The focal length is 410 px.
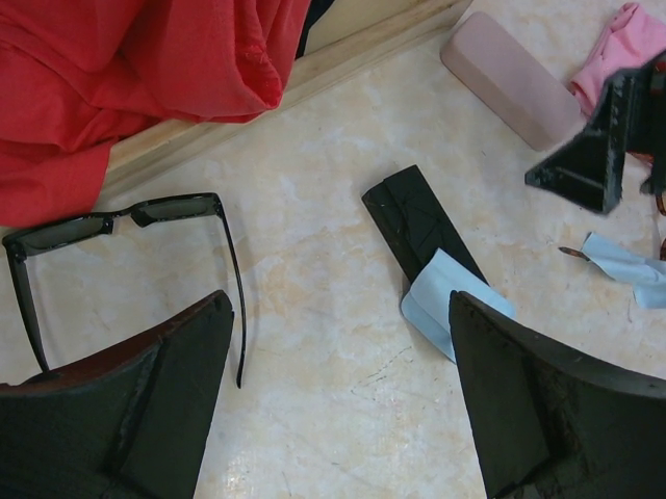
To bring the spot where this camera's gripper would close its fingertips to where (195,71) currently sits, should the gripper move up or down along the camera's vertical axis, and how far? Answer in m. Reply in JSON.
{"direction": "up", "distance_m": 0.110}

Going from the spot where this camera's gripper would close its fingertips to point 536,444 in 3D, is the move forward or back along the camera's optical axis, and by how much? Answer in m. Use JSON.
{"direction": "back", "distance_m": 0.066}

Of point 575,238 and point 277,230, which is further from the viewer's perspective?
point 575,238

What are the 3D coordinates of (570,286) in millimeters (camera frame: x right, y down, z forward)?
(248, 39, 430)

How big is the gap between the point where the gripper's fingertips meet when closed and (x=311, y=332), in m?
0.207

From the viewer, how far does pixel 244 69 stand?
0.190 meters

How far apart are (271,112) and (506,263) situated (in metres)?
0.275

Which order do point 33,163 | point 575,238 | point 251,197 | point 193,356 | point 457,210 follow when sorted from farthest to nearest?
point 575,238 → point 457,210 → point 251,197 → point 33,163 → point 193,356

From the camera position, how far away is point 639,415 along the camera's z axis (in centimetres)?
5.4

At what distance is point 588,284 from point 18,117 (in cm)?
52.6

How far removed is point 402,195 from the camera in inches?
13.93

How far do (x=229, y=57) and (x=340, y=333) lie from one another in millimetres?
243

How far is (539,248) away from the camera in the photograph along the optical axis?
0.429m

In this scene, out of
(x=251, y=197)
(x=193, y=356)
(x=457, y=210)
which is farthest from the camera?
(x=457, y=210)

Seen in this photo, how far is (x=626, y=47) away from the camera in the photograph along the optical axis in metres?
0.501

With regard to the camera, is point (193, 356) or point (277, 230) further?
point (277, 230)

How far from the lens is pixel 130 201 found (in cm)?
32.9

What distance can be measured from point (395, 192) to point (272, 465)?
0.803 ft

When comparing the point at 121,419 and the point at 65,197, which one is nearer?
the point at 121,419

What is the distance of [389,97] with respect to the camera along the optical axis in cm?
41.7

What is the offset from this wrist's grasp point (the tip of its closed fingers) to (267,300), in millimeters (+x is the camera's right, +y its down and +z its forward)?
(-60, 24, 195)

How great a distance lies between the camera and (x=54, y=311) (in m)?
0.300

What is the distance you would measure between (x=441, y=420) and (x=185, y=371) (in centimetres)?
31.5

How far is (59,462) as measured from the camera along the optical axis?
62 mm

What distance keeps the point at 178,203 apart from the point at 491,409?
0.269 meters

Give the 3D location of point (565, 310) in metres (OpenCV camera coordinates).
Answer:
(0.238, 0.063, 0.423)

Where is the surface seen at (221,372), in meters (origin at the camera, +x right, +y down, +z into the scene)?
(-0.040, 0.041, 0.137)
